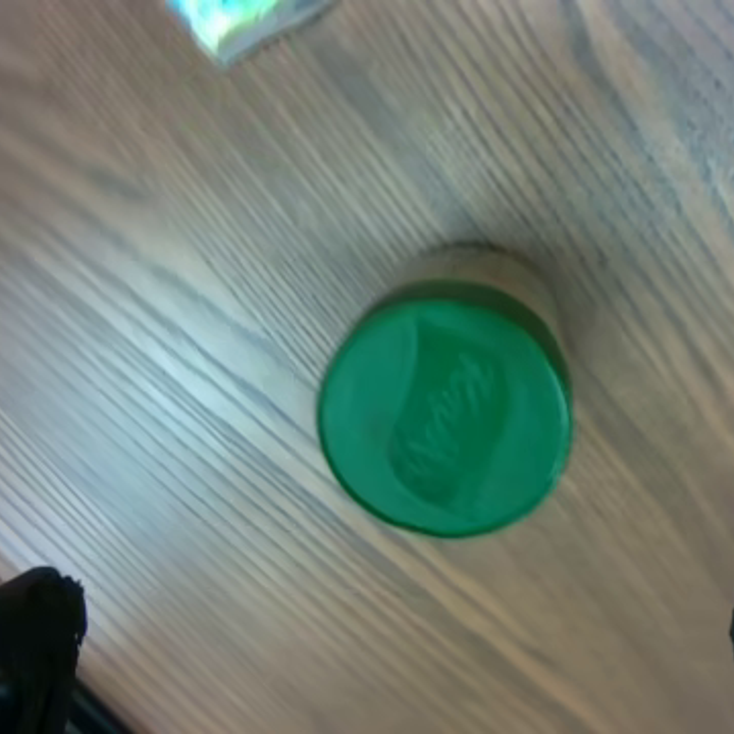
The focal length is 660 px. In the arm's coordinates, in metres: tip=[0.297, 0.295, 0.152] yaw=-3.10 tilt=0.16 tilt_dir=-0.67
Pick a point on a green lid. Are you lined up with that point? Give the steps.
Green lid: at (447, 388)
Going straight down, the gripper lands at: (456, 411)
Gap right in the picture ≈ -0.002 m
Gap up in the picture ≈ 0.006 m
Picture right, in the arm's axes = (cos(yaw), sin(yaw)) = (cos(-3.10), sin(-3.10)) = (-0.999, -0.042)
Picture up, in the arm's axes = (-sin(yaw), cos(yaw)) = (0.042, -0.999)
Move = gap right · picture right + gap up · picture up = -0.002 · (-0.999, -0.042) + 0.006 · (0.042, -0.999) = (0.002, -0.006) m
Target = tip + move = (0.297, 0.295) + (0.002, -0.006) = (0.299, 0.289) m
Length of the move = √(0.002² + (-0.006)²) = 0.006 m
Lined up (within 0.02 m)? 0.006 < 0.02, so yes
